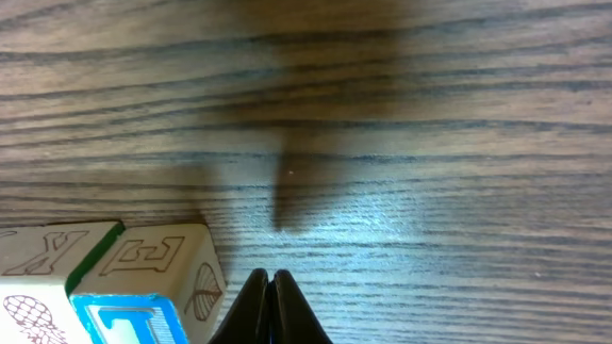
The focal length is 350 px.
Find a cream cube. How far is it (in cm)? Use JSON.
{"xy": [148, 295], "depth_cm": 8.6}
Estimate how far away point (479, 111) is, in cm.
8.4
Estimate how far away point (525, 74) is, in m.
0.08
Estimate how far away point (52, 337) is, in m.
0.10
